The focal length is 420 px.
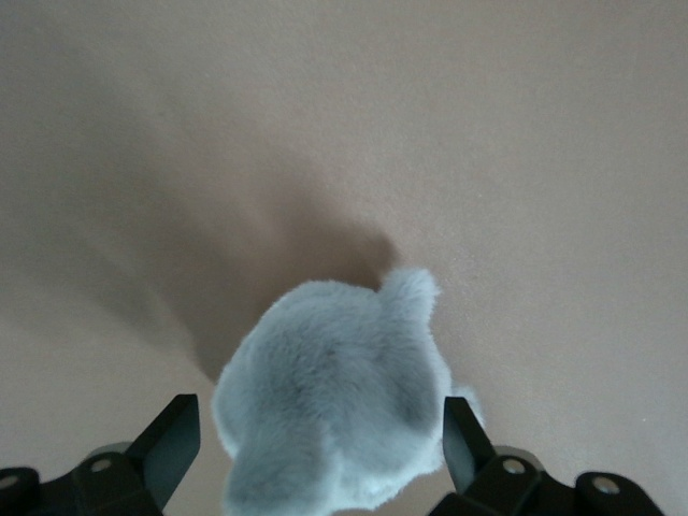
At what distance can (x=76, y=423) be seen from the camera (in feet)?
0.616

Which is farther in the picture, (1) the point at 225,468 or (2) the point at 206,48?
(1) the point at 225,468

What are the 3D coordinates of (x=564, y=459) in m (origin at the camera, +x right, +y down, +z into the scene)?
(0.128, 0.116, 0.244)

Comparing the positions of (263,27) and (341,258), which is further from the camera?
(341,258)

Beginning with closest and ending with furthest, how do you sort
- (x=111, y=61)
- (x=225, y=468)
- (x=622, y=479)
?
1. (x=622, y=479)
2. (x=111, y=61)
3. (x=225, y=468)

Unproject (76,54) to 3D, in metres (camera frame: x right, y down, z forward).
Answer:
(-0.093, -0.071, 0.141)

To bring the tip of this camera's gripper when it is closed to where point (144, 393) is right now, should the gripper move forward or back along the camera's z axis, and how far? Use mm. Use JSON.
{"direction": "forward", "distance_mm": 24}

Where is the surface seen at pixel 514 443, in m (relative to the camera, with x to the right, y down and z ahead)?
(0.094, 0.102, 0.233)

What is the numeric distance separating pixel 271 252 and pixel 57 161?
8.5cm

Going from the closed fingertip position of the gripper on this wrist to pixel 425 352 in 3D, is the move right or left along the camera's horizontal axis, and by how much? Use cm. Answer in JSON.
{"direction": "right", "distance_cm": 4.0}

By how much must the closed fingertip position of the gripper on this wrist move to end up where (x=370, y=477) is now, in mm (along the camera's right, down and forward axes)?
(18, 11, -23)

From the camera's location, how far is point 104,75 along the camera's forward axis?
0.475 feet

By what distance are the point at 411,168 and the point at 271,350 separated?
92 millimetres

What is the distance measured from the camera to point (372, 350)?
15.3 centimetres

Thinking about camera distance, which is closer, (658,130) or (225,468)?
(658,130)

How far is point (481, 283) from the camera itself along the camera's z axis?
195 millimetres

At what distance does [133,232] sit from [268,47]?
0.287 feet

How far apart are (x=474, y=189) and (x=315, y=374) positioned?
4.04 inches

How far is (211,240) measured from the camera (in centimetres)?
17.0

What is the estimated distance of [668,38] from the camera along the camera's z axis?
6.71 inches

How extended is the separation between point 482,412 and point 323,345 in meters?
0.120

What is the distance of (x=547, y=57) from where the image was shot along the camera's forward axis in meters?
0.166

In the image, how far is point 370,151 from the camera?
0.549 ft

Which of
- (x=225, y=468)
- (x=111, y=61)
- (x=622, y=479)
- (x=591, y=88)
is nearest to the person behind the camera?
(x=622, y=479)

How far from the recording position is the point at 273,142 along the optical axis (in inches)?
6.33

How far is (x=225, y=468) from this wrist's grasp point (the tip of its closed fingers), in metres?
0.077

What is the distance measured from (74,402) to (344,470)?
0.426ft
